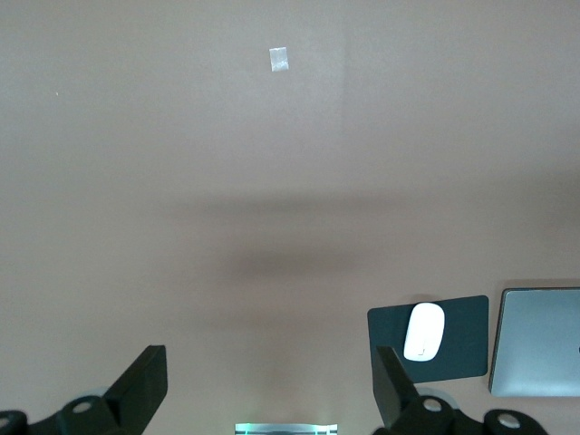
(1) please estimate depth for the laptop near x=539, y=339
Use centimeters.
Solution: Measured from the camera, the laptop near x=539, y=339 is 60.8 cm away.
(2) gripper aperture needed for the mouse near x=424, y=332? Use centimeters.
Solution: A grasp on the mouse near x=424, y=332 requires a jaw opening of about 6.2 cm.
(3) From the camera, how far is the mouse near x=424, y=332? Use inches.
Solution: The camera sees the mouse near x=424, y=332 at a depth of 23.3 in.
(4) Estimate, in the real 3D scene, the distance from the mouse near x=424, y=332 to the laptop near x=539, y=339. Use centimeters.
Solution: The distance of the mouse near x=424, y=332 from the laptop near x=539, y=339 is about 20.9 cm.
